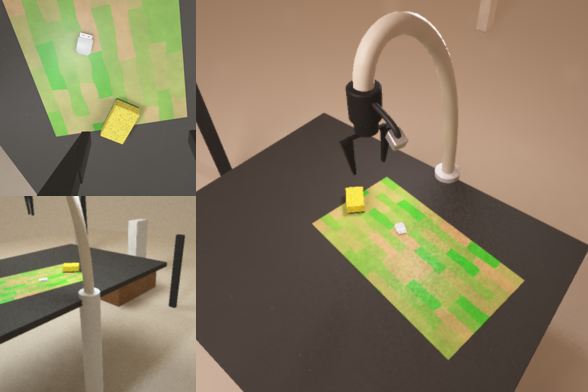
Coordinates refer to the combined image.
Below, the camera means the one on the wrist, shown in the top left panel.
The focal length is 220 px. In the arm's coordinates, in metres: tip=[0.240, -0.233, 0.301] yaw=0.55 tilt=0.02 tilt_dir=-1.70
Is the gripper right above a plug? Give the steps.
Plug: pixel (84, 43)
Spot straight below the gripper: (132, 46)
Offset right in the image: about -0.095 m
Offset up in the image: about 0.006 m
Image right, in the arm's axes = (cos(yaw), sin(yaw)) = (cos(0.55), sin(0.55)) = (0.853, 0.523)
Image up, in the arm's axes = (-sin(yaw), cos(yaw)) = (-0.523, 0.853)
Move = offset right * image right + offset up * image up = -0.095 * (0.853, 0.523) + 0.006 * (-0.523, 0.853) = (-0.084, -0.045) m
New position = tip + move = (0.240, -0.233) + (-0.084, -0.045) = (0.156, -0.278) m
Distance to move = sqrt((-0.084)^2 + (-0.045)^2) = 0.095 m
Lined up (within 0.02 m)? 0.095 >= 0.02, so no
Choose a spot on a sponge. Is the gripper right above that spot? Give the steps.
Sponge: pixel (120, 121)
Spot straight below the gripper: (132, 46)
Offset right in the image: about -0.027 m
Offset up in the image: about -0.155 m
Image right, in the arm's axes = (cos(yaw), sin(yaw)) = (cos(0.55), sin(0.55)) = (0.853, 0.523)
Image up, in the arm's axes = (-sin(yaw), cos(yaw)) = (-0.523, 0.853)
Move = offset right * image right + offset up * image up = -0.027 * (0.853, 0.523) + (-0.155) * (-0.523, 0.853) = (0.058, -0.146) m
New position = tip + move = (0.240, -0.233) + (0.058, -0.146) = (0.298, -0.379) m
Distance to move = sqrt(0.058^2 + (-0.146)^2) = 0.157 m
Lined up (within 0.02 m)? 0.157 >= 0.02, so no
